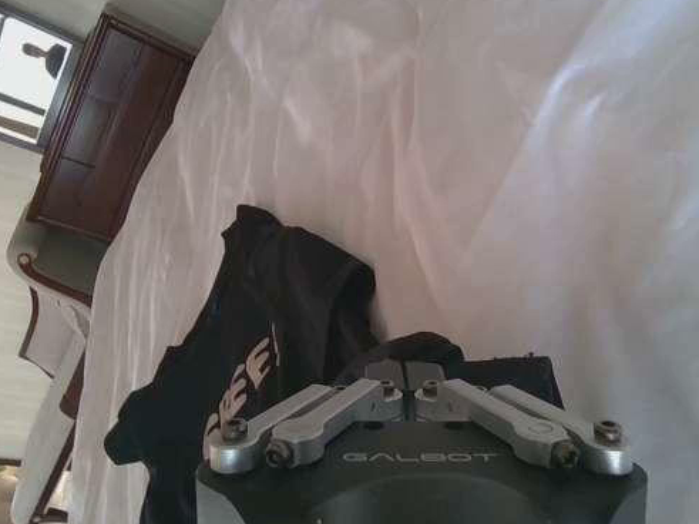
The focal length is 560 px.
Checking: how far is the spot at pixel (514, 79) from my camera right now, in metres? Estimated at 0.363 metres.
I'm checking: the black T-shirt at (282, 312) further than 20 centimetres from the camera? yes
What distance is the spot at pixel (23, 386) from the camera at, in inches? The spot at pixel (23, 386) sits about 153.1 inches away.
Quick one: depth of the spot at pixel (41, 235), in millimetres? 2981 millimetres or so.
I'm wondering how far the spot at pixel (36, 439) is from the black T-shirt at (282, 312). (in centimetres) The distance is about 389.7 centimetres.
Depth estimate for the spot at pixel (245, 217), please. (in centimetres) Close to 67.3 centimetres.
